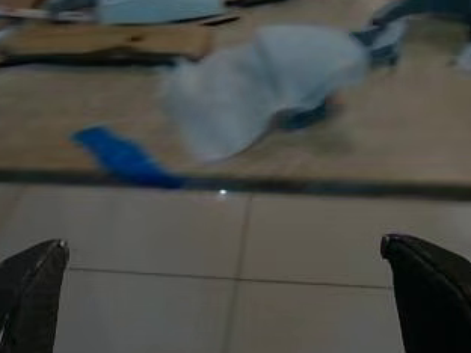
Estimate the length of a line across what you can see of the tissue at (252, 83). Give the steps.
True size: about 9.9 cm
Endpoints: (176, 126), (347, 32)
Size in pixels = sqrt((347 - 176)^2 + (126 - 32)^2) = 195 px
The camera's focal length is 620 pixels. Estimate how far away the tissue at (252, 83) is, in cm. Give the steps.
Distance from the camera = focal length * true size / size in pixels = 620 * 9.9 / 195 = 31.5 cm
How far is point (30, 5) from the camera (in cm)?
44.9
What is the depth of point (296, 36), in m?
0.317
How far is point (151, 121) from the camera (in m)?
0.315
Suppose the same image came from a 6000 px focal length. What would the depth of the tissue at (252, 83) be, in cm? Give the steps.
Distance from the camera = focal length * true size / size in pixels = 6000 * 9.9 / 195 = 304.6 cm
